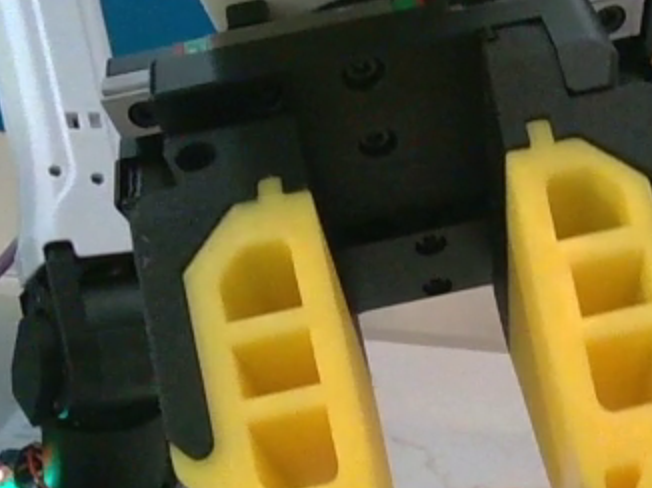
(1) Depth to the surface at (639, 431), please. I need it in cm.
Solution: About 9.7 cm.
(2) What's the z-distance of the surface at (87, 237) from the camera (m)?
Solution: About 0.381 m.
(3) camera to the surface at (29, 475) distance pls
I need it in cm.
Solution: About 42.2 cm.
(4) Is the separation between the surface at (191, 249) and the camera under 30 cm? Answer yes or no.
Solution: Yes.
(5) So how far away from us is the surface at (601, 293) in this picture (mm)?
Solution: About 108 mm.
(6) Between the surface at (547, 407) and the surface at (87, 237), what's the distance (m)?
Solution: About 0.304 m.
